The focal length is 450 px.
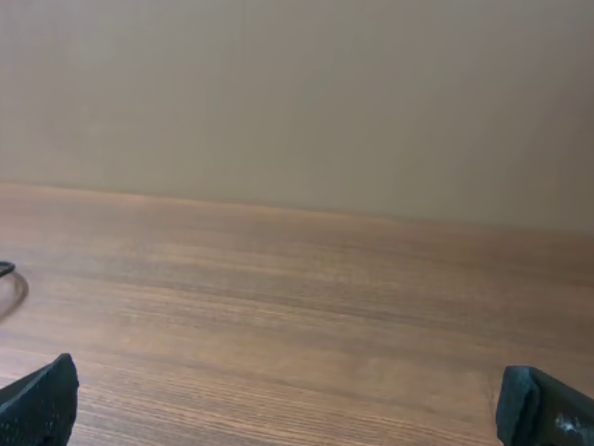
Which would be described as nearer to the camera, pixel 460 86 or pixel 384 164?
pixel 460 86

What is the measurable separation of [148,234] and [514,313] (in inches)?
16.68

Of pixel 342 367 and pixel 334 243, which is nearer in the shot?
pixel 342 367

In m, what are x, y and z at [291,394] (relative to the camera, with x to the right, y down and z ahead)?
(-0.004, 0.127, 0.335)

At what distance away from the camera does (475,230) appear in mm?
591

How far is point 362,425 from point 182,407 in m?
0.128

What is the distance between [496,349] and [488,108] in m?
0.307

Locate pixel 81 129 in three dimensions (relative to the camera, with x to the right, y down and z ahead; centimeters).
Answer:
(-32.3, -14.0, 66.6)

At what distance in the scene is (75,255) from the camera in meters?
0.515

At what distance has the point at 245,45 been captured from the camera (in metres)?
0.571

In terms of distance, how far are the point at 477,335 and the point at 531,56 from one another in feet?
1.101

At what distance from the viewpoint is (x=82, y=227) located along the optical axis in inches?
22.81

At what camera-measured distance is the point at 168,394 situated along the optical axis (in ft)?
1.092

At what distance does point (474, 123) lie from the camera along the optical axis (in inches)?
22.05

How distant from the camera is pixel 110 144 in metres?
0.668

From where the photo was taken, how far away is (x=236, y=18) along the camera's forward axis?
560 mm

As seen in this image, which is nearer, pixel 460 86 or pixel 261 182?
pixel 460 86

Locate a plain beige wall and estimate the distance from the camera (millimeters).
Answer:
(299, 86), 581 millimeters
